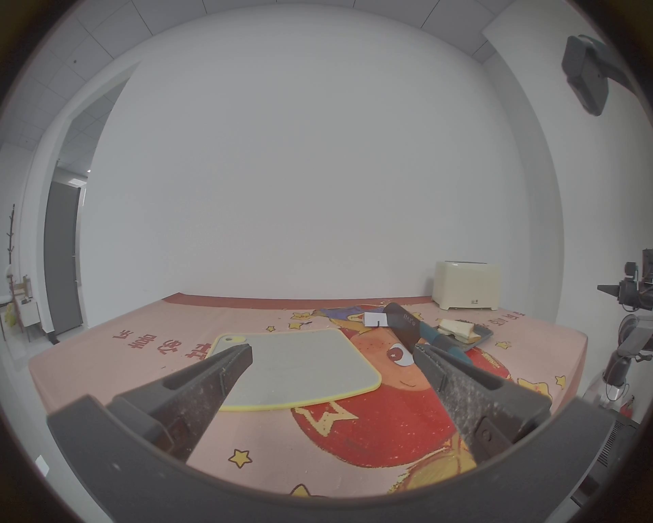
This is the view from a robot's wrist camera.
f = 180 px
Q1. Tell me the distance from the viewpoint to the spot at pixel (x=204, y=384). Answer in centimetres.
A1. 5.4 centimetres

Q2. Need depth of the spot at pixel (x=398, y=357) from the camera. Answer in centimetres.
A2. 27.5 centimetres

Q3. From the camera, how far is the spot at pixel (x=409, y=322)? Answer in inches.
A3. 12.0 inches

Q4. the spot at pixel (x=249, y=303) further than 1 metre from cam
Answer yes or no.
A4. no

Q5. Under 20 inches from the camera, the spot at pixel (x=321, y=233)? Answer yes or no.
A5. no

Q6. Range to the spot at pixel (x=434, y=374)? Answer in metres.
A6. 0.070 metres

